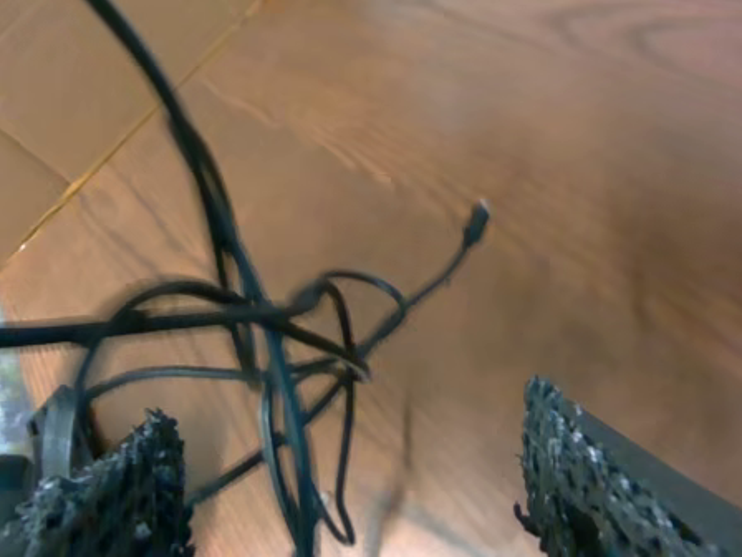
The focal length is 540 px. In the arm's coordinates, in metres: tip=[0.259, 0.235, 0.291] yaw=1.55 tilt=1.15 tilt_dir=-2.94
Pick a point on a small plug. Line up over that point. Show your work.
Small plug: pixel (479, 216)
Spot straight below the gripper: below the image
Offset right in the image ~ 0.002 m
Offset up in the image ~ 0.287 m
Image right, in the arm's axes = (cos(yaw), sin(yaw)) = (cos(1.55), sin(1.55)) = (0.021, 1.000)
Image up, in the arm's axes = (-sin(yaw), cos(yaw)) = (-1.000, 0.021)
Move = offset right * image right + offset up * image up = 0.002 * (0.021, 1.000) + 0.287 * (-1.000, 0.021) = (-0.287, 0.008) m
Goal = tip + move = (0.259, 0.235) + (-0.287, 0.008) = (-0.028, 0.243) m
Distance to move = sqrt((-0.287)**2 + 0.008**2) = 0.287 m
Lined up to begin with (within 0.02 m)? 0.287 >= 0.02, so no
